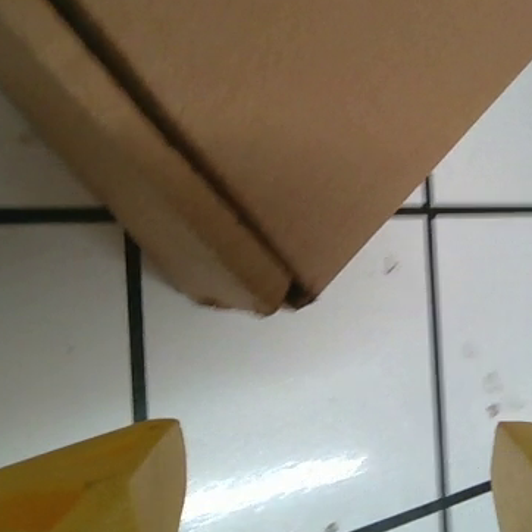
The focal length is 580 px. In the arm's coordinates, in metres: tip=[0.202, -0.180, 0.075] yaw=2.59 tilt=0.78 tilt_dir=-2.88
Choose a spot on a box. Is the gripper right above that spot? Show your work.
Box: pixel (252, 58)
Where the gripper would land: (187, 383)
Gap right in the image ≈ -0.008 m, after correcting for the viewing angle (in raw pixels, the point is right of the landing spot)
Gap up in the image ≈ 0.068 m
Image right, in the arm's axes = (cos(yaw), sin(yaw)) = (cos(2.59), sin(2.59)) = (-0.852, 0.524)
Image up, in the arm's axes = (-sin(yaw), cos(yaw)) = (-0.524, -0.852)
Move = gap right × image right + gap up × image up = -0.008 × (-0.852, 0.524) + 0.068 × (-0.524, -0.852) = (-0.029, -0.062) m
Target = tip + move = (0.202, -0.180) + (-0.029, -0.062) = (0.173, -0.242) m
Length of the move = √((-0.029)² + (-0.062)²) = 0.068 m
Lined up (within 0.02 m)? 0.068 ≥ 0.02, so no
